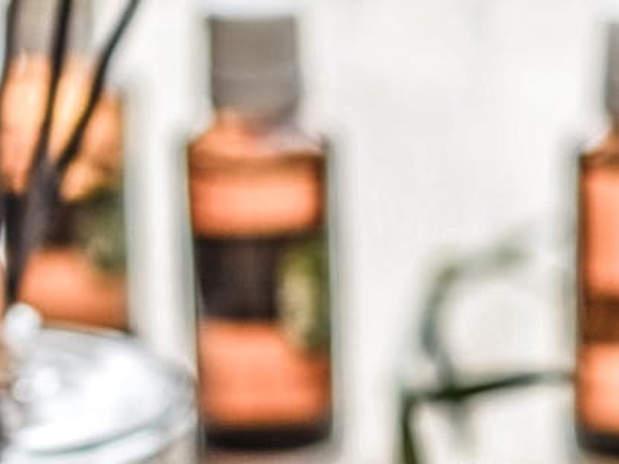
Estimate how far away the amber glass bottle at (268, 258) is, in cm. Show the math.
Endpoints: (252, 11), (266, 452)
Physical size ≈ 7.3 cm
Size in the image = √((266 − 252)² + (452 − 11)²) = 441 px
Focal length ≈ 3830 px
Distance from the camera = focal length × physical size ÷ size in the image = 3830 × 7.3 ÷ 441 = 63.4 cm
